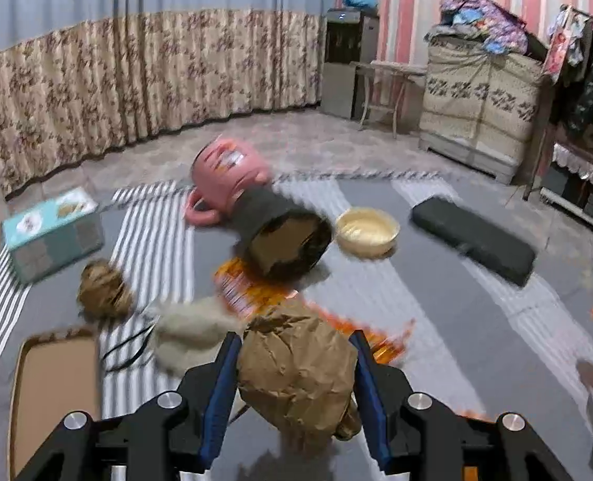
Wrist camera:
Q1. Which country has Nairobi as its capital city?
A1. Kenya

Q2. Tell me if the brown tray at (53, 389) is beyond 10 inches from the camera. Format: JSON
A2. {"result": false}

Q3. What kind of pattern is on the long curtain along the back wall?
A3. A floral pattern

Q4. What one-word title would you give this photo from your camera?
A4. Grasping

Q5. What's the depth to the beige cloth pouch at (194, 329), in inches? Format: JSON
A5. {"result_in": 7.5}

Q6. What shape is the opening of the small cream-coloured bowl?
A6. Round

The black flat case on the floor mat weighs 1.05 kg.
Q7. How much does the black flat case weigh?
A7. 1.05 kg

